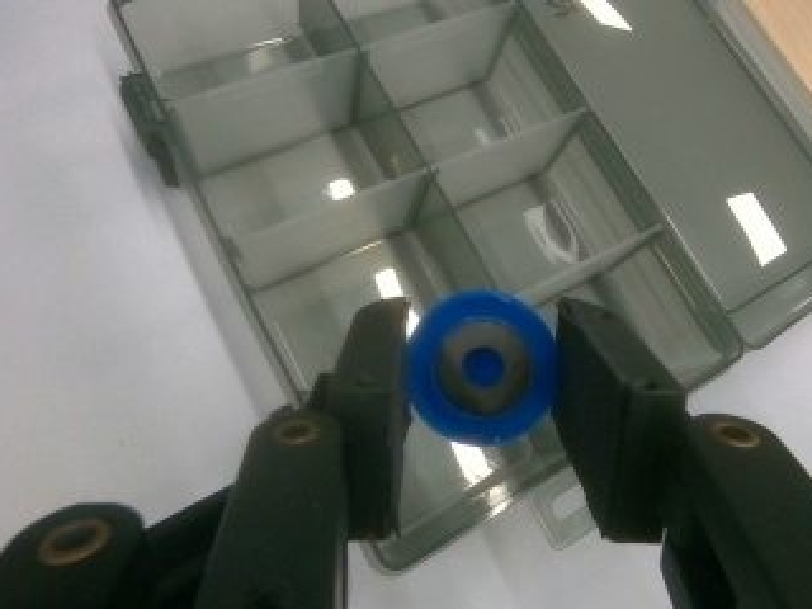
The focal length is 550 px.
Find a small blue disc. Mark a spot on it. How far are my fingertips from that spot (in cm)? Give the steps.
Where the fingertips would meet: at (473, 336), depth ≈ 11.2 cm
Small blue disc: at (480, 308), depth ≈ 8.7 cm
Ahead = object depth - fingertip depth = 8.7 - 11.2 = -2.5 cm
Right of the fingertips ≈ -0.1 cm
Down from the fingertips ≈ -0.6 cm
Total distance = √(ahead² + right² + down²) = √((-2.5)² + (-0.1)² + (-0.6)²) = 2.6 cm
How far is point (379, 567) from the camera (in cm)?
13.6
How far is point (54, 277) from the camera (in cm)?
18.0
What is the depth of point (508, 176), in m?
0.210
